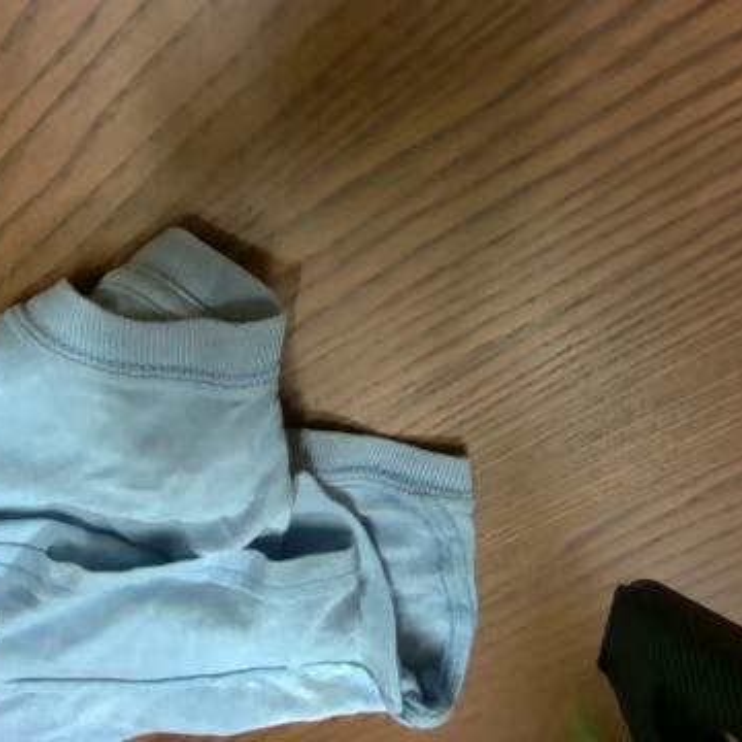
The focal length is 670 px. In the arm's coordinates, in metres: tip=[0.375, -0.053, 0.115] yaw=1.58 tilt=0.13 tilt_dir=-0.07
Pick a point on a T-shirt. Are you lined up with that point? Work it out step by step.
T-shirt: pixel (215, 557)
Where the gripper would land: (302, 267)
Offset right in the picture ≈ -0.030 m
Offset up in the picture ≈ -0.102 m
Picture right, in the arm's axes = (cos(yaw), sin(yaw)) = (cos(1.58), sin(1.58)) = (-0.009, 1.000)
Picture up, in the arm's axes = (-sin(yaw), cos(yaw)) = (-1.000, -0.009)
Move = offset right × picture right + offset up × picture up = -0.030 × (-0.009, 1.000) + (-0.102) × (-1.000, -0.009) = (0.102, -0.029) m
New position = tip + move = (0.375, -0.053) + (0.102, -0.029) = (0.477, -0.082) m
Length of the move = √(0.102² + (-0.029)²) = 0.106 m
Lined up (within 0.02 m)? 0.106 ≥ 0.02, so no
